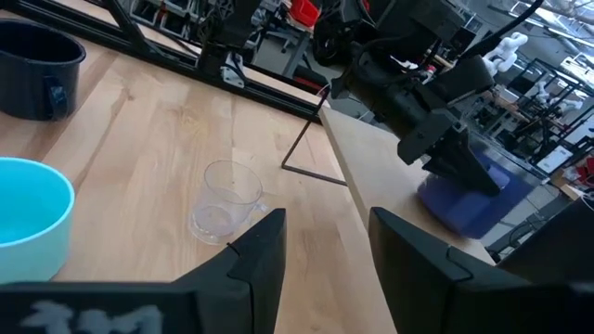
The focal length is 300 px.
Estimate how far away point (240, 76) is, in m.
0.706
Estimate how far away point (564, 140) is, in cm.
393.3
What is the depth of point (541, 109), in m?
3.926
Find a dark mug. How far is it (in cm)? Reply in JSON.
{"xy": [44, 91], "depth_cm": 35.9}
